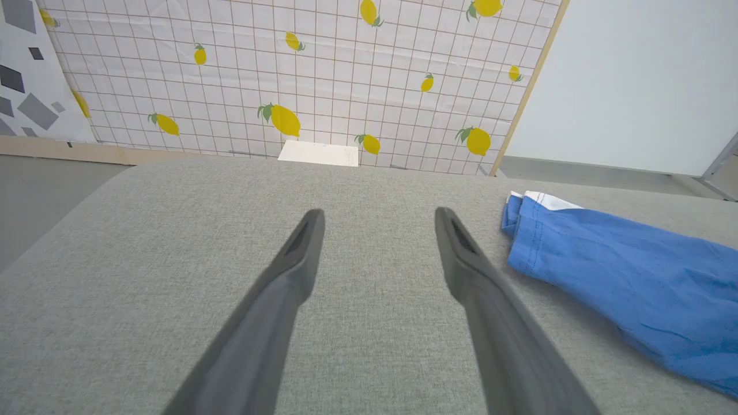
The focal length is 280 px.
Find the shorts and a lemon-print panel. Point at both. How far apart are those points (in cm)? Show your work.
Shorts: at (622, 271), depth ≈ 20.1 cm
Lemon-print panel: at (287, 74), depth ≈ 72.4 cm
Difference across the image ≈ 54.0 cm
Depth difference = 72.4 − 20.1 = 52.3 cm
Total distance = √(difference across the image² + depth difference²) = √(54.0² + 52.3²) = 75.2 cm
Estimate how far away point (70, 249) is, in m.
0.217
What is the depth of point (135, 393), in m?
0.141
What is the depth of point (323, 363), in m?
0.162
